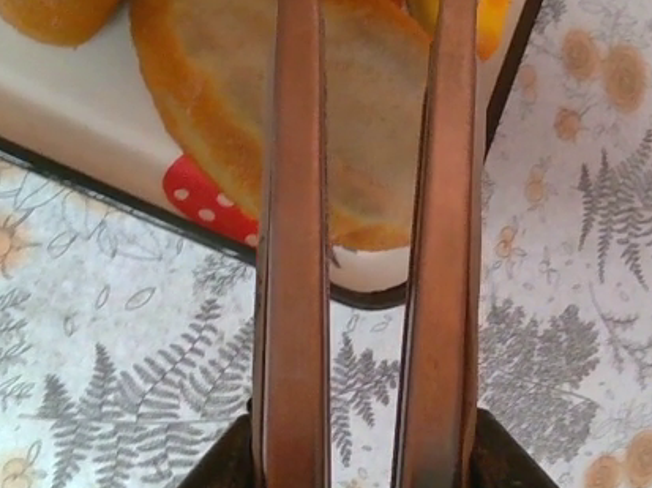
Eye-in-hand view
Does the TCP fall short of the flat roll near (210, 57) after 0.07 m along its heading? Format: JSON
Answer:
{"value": true}
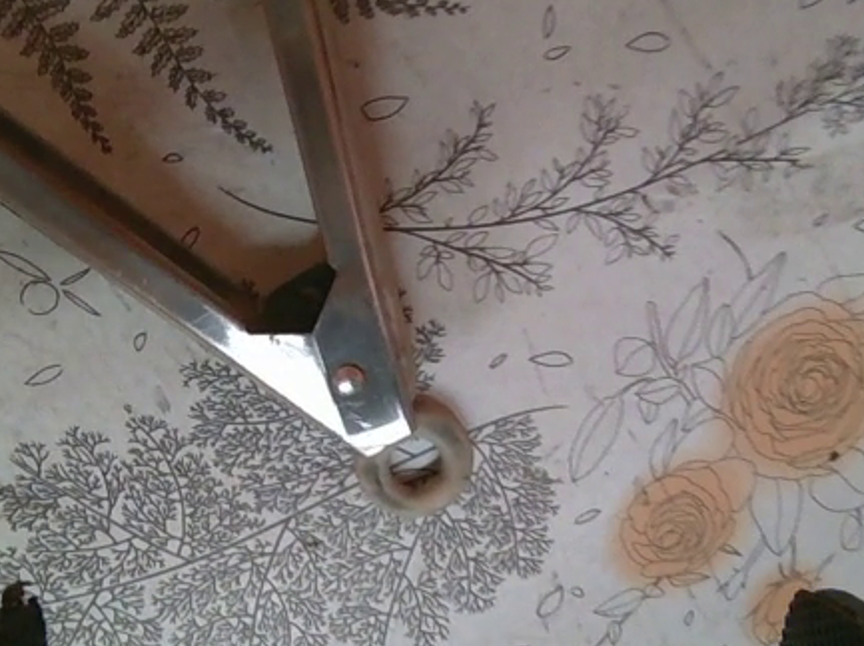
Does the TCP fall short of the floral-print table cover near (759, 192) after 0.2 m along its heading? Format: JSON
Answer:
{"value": false}
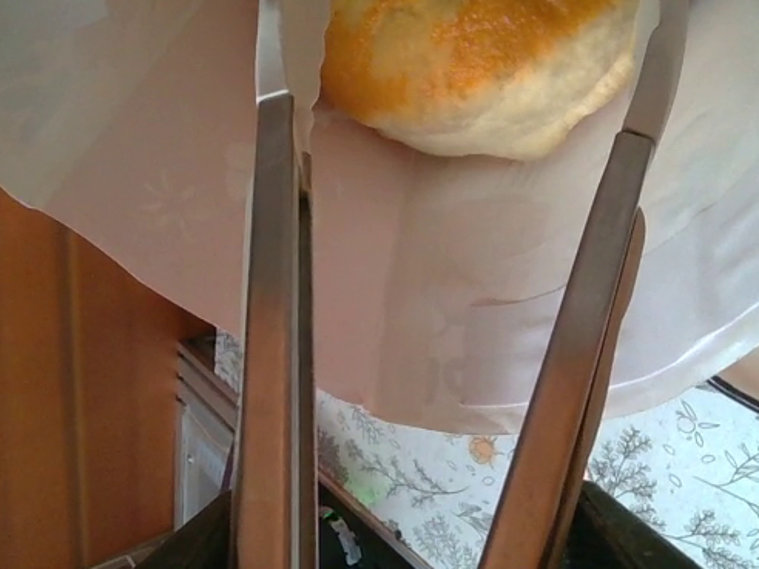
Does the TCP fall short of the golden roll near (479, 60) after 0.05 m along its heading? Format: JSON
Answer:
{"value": true}
